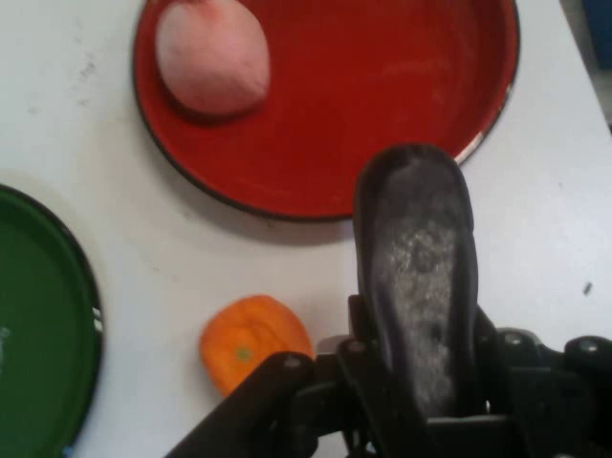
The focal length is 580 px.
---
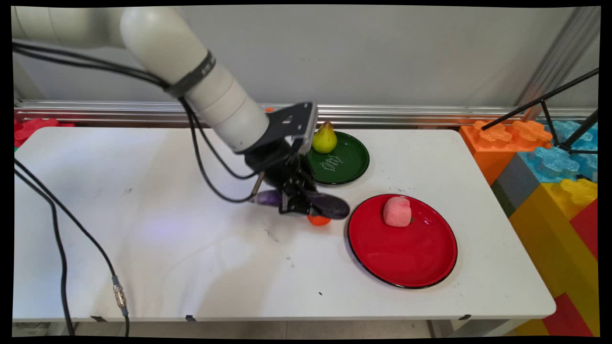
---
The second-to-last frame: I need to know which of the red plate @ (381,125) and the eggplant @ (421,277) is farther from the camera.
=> The red plate
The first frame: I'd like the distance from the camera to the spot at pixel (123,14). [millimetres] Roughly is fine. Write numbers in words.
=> Four hundred twelve millimetres
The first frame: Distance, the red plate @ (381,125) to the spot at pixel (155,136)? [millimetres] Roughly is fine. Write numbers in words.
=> One hundred forty-one millimetres
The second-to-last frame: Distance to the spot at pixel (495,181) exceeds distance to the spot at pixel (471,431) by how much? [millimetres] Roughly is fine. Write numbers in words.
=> Two hundred forty-seven millimetres
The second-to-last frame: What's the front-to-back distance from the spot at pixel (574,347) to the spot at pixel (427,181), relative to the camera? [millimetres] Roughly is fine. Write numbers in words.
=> Twenty-eight millimetres
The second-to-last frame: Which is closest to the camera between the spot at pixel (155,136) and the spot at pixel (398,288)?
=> The spot at pixel (398,288)
